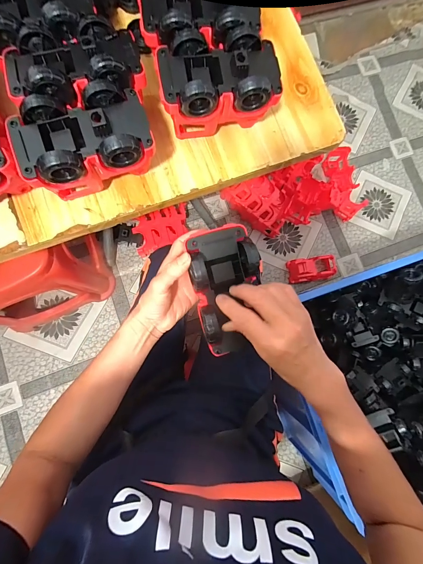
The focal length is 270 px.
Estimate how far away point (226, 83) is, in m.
0.336
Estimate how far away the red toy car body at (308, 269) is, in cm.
95.3
